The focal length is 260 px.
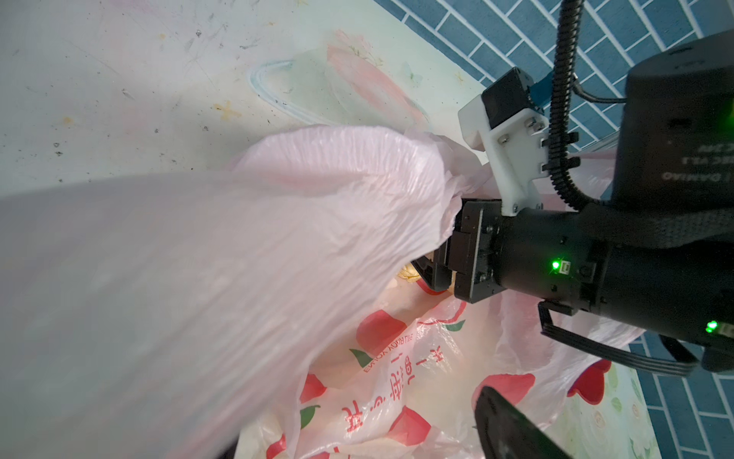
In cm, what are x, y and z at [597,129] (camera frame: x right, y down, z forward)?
(62.6, -29.5, 67.1)

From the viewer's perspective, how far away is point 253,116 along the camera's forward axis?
0.867 feet

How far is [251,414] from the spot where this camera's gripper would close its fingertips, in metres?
0.10

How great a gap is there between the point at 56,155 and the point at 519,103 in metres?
0.31

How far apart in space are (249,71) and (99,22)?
11.8cm

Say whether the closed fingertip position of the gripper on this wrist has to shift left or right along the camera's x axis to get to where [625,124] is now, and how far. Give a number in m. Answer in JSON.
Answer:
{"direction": "right", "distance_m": 0.095}

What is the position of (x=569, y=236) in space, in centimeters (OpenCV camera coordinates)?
(10.8, -0.7, 13.1)

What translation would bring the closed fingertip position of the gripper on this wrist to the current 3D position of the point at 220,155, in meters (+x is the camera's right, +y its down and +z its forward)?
(-0.125, -0.132, 0.142)

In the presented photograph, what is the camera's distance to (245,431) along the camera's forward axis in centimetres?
15.2

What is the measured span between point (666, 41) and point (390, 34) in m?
0.53

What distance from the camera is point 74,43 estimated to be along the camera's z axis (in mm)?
207

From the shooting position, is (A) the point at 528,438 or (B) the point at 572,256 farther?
(B) the point at 572,256

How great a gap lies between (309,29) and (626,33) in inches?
23.35

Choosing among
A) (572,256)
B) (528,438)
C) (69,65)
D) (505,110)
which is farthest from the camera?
(69,65)

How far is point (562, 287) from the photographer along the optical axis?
13.3 cm

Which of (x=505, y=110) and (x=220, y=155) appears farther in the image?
(x=220, y=155)

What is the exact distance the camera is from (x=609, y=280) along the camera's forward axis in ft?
0.38

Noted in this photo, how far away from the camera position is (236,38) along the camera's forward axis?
0.925 feet

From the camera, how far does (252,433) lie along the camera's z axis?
0.490ft

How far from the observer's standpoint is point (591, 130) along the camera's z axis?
2.217 feet

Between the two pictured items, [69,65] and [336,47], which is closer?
[69,65]

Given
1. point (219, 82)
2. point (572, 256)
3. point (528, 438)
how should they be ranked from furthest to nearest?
point (219, 82), point (572, 256), point (528, 438)

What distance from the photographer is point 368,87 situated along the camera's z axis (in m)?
0.37

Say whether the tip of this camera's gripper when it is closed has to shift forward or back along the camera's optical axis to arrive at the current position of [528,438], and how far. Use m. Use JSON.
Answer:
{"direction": "back", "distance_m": 0.027}

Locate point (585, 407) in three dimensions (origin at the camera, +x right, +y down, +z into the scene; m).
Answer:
(0.365, 0.233, 0.409)

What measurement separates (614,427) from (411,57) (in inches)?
27.00

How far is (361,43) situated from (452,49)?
9.88 inches
